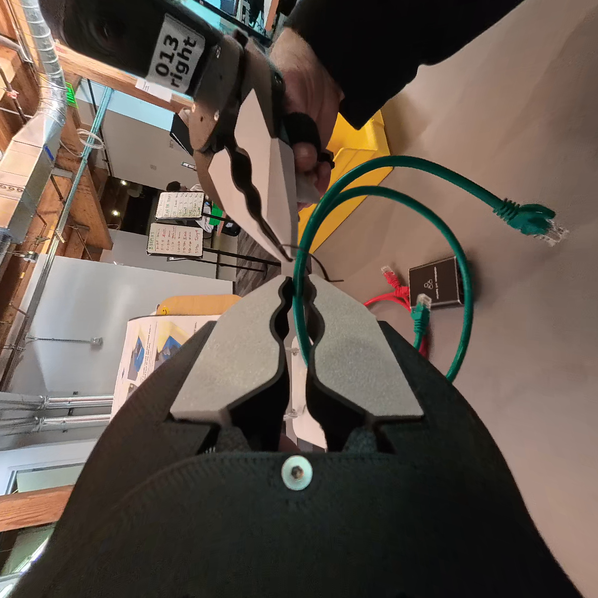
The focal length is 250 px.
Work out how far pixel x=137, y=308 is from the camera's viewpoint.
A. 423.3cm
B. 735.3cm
A.

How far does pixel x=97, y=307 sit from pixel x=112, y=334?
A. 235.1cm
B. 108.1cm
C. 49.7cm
C.

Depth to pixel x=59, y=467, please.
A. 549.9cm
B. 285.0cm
B.

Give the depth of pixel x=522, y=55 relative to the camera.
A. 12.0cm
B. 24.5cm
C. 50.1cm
B.

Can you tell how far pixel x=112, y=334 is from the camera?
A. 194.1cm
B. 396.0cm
B.

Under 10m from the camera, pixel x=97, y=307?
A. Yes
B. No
A.

